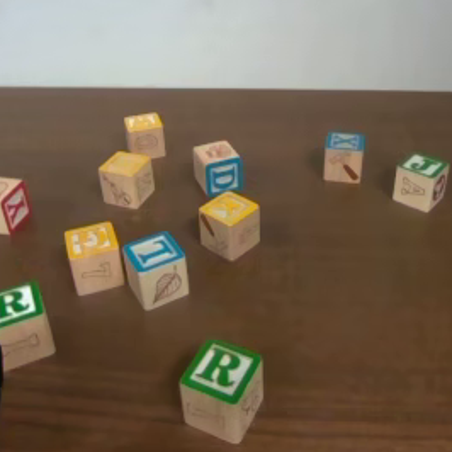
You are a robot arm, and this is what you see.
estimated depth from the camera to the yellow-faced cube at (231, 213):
14.5 inches
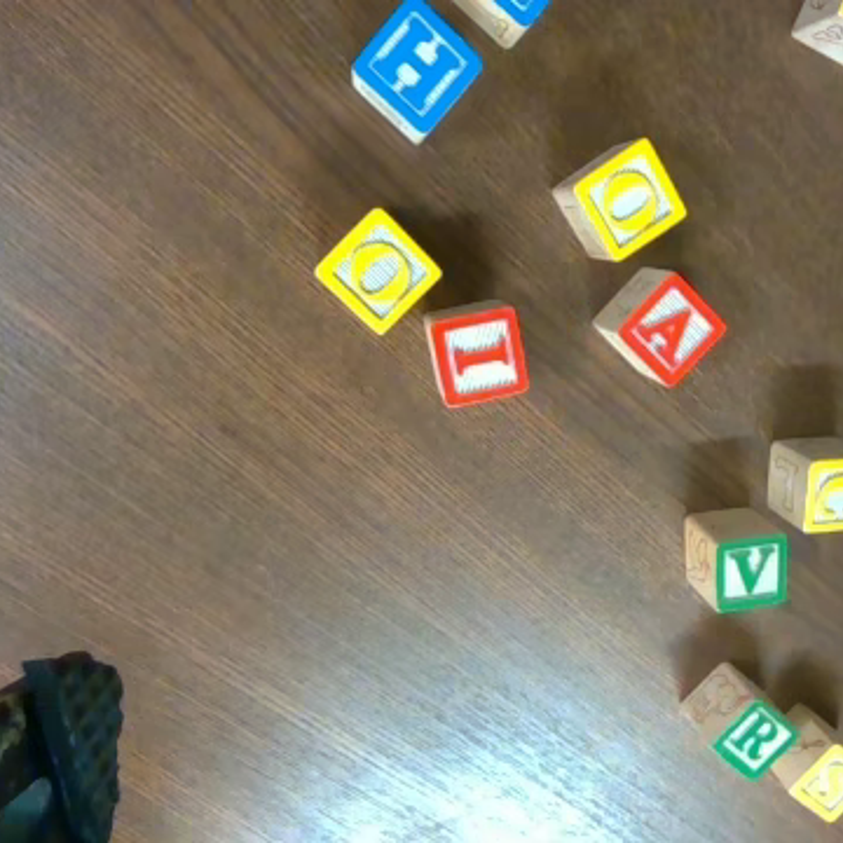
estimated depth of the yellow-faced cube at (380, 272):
9.8 inches
